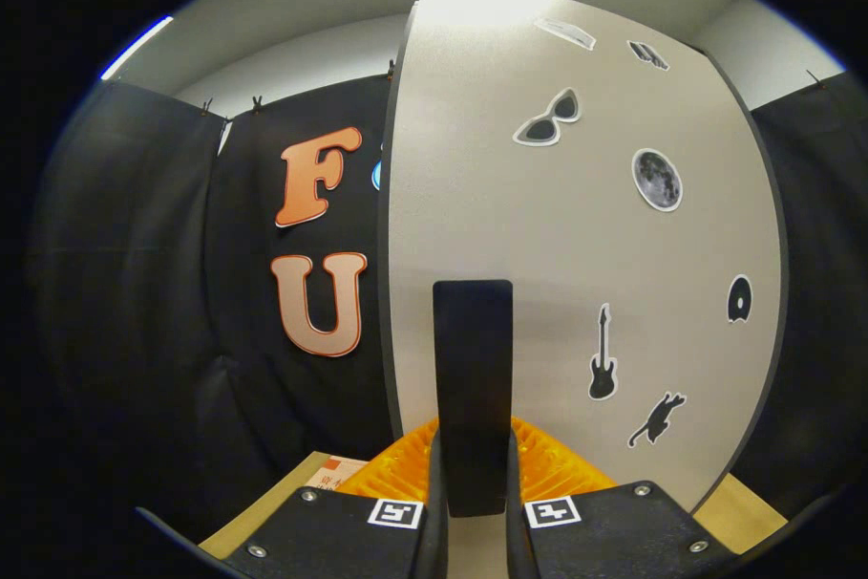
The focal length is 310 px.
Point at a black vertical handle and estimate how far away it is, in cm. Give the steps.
Location: (470, 436)
Endpoints: (437, 398), (511, 398)
Apparent size = 511 − 437 = 74 px
Physical size ≈ 3.1 cm
Distance = focal length × physical size / apparent size = 310 × 3.1 / 74 = 13.0 cm
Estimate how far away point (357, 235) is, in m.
0.712
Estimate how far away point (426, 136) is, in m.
0.148
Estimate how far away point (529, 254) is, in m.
0.155
